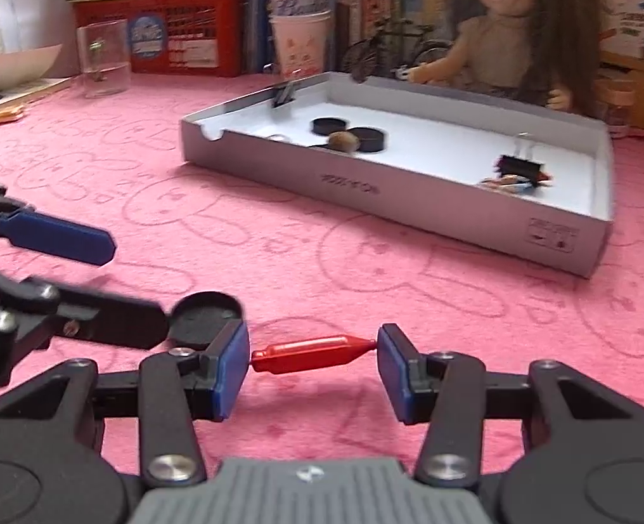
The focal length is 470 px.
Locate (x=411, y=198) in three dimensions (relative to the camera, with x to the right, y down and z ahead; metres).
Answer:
(0.051, -0.036, 0.265)

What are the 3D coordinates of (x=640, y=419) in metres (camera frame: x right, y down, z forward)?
(0.052, 0.027, 0.062)

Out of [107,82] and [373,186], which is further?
[107,82]

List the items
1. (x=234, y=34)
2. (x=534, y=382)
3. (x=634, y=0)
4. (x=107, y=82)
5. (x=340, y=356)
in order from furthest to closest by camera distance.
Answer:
(x=234, y=34) > (x=107, y=82) > (x=634, y=0) > (x=340, y=356) > (x=534, y=382)

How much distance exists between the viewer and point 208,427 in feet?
0.519

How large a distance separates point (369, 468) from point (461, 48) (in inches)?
20.62

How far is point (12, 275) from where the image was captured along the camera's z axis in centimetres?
22.6

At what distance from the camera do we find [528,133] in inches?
16.27

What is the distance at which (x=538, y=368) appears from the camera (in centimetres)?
8.8

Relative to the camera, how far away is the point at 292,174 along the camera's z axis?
11.92 inches

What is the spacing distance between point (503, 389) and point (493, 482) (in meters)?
0.035

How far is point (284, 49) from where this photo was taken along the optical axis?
0.567m

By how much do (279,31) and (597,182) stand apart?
1.406 ft

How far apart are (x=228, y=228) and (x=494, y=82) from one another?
0.360m

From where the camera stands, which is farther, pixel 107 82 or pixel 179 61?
pixel 179 61

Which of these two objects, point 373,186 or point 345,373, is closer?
point 345,373

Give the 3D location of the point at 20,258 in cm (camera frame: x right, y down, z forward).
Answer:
(-17.8, 0.2, 24.0)

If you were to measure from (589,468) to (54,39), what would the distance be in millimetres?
954

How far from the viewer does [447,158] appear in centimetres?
36.8

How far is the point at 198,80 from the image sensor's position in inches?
25.40

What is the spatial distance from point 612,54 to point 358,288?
0.472m

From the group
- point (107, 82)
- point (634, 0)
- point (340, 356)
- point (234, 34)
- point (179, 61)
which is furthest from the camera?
point (179, 61)

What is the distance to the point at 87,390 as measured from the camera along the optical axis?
3.06 inches
